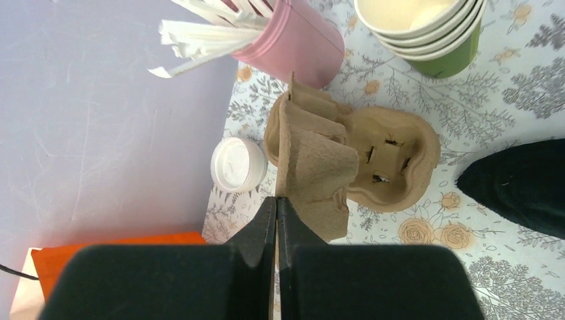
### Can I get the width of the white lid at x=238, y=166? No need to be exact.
~10cm

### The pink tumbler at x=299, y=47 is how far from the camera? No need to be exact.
~34cm

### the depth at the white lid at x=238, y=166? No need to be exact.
~47cm

